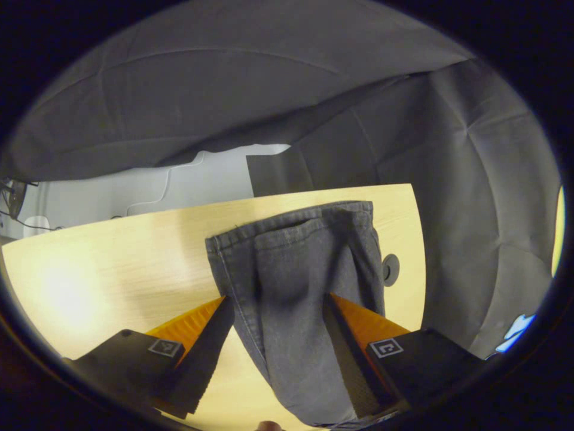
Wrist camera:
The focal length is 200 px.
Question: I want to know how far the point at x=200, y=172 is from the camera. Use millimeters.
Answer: 1026 millimeters

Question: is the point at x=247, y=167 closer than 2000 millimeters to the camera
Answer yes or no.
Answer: yes

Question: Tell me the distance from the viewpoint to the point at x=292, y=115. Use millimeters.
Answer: 765 millimeters

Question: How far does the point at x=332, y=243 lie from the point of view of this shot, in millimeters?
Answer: 191 millimeters

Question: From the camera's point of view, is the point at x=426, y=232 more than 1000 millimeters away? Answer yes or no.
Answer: no

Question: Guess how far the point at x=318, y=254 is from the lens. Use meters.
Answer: 0.183 meters

